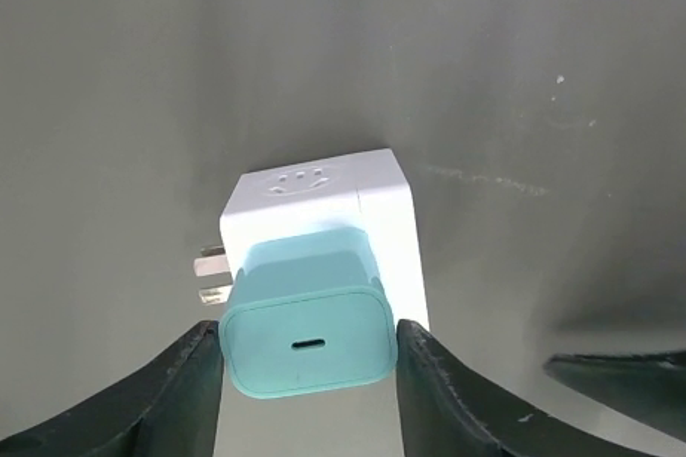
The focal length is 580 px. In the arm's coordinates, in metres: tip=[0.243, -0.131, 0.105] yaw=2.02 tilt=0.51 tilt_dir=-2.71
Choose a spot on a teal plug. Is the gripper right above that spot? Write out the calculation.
Teal plug: pixel (308, 327)
Spot straight below the gripper: (308, 335)
Offset right in the picture ≈ 0.000 m
Offset up in the picture ≈ 0.007 m
Picture right, in the arm's axes = (cos(yaw), sin(yaw)) = (cos(2.02), sin(2.02)) = (-0.434, 0.901)
Picture up, in the arm's axes = (-sin(yaw), cos(yaw)) = (-0.901, -0.434)
Move = offset right · picture right + offset up · picture up = 0.000 · (-0.434, 0.901) + 0.007 · (-0.901, -0.434) = (-0.006, -0.003) m
New position = tip + move = (0.243, -0.131) + (-0.006, -0.003) = (0.237, -0.134) m
Distance to move = √((-0.006)² + (-0.003)²) = 0.007 m
Lined up (within 0.02 m)? 0.007 < 0.02, so yes
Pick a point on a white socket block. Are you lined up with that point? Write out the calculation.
White socket block: pixel (361, 192)
Spot straight below the gripper: (308, 335)
Offset right in the picture ≈ 0.016 m
Offset up in the picture ≈ 0.028 m
Picture right, in the arm's axes = (cos(yaw), sin(yaw)) = (cos(2.02), sin(2.02)) = (-0.434, 0.901)
Picture up, in the arm's axes = (-sin(yaw), cos(yaw)) = (-0.901, -0.434)
Move = offset right · picture right + offset up · picture up = 0.016 · (-0.434, 0.901) + 0.028 · (-0.901, -0.434) = (-0.032, 0.002) m
New position = tip + move = (0.243, -0.131) + (-0.032, 0.002) = (0.211, -0.129) m
Distance to move = √((-0.032)² + 0.002²) = 0.032 m
Lined up (within 0.02 m)? 0.032 ≥ 0.02, so no
